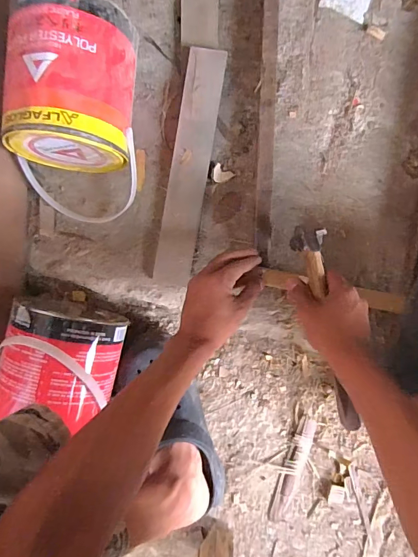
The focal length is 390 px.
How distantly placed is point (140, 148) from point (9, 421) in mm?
398

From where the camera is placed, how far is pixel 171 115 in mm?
580

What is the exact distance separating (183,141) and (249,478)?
517mm

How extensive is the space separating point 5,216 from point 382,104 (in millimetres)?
550

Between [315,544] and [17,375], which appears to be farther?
[315,544]

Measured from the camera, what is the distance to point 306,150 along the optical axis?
567 millimetres

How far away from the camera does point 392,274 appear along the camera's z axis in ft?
1.812

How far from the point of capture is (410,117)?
1.836 ft

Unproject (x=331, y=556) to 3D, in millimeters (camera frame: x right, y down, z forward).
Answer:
(191, 433, 586)

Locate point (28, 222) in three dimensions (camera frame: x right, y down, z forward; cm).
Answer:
(-26.3, -8.1, 56.5)

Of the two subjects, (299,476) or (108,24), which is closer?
(108,24)

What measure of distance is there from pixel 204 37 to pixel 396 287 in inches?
17.54

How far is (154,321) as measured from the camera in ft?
1.953

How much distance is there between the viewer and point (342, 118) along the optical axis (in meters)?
0.568

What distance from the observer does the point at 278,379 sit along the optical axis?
0.593 meters

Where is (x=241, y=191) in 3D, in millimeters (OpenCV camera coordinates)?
(47, -126, 571)

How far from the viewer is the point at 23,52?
0.433m

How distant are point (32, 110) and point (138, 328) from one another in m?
0.326

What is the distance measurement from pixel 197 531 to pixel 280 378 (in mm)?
277

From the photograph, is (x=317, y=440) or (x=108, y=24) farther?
(x=317, y=440)

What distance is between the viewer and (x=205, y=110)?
22.10 inches
